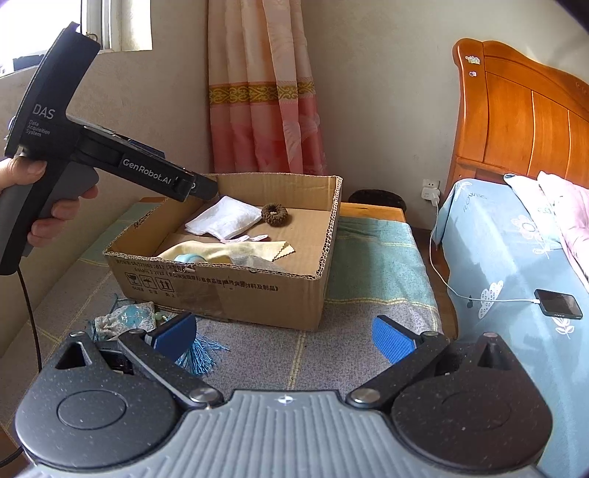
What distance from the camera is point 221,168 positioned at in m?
0.87

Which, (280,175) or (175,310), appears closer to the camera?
(175,310)

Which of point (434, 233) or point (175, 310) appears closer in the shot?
point (175, 310)

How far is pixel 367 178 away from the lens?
3.945ft

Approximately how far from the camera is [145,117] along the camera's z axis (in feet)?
1.73

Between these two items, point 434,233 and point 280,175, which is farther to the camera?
point 434,233

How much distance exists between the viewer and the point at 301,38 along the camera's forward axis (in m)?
0.71

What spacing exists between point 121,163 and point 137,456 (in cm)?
16.9

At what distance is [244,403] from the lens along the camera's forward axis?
0.05m

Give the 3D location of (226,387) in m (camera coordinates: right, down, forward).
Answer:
(-0.055, 0.124, 0.226)

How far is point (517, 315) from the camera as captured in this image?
0.43 m

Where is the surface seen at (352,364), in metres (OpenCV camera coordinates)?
(0.063, 0.105, 0.239)

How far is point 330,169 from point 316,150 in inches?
10.77

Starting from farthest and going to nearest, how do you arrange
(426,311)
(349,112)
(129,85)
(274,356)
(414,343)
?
(349,112)
(129,85)
(426,311)
(274,356)
(414,343)

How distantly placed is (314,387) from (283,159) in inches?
29.97

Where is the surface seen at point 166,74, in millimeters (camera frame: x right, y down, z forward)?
(-308, -459, 548)

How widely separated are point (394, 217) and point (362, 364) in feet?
0.97

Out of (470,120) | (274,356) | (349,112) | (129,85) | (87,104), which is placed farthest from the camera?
(349,112)

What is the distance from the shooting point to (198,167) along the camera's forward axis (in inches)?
31.84

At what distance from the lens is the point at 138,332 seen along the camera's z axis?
0.291 feet

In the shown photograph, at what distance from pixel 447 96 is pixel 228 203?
1.07 metres

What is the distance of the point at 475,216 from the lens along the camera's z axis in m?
0.73

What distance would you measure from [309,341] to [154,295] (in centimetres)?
18.2
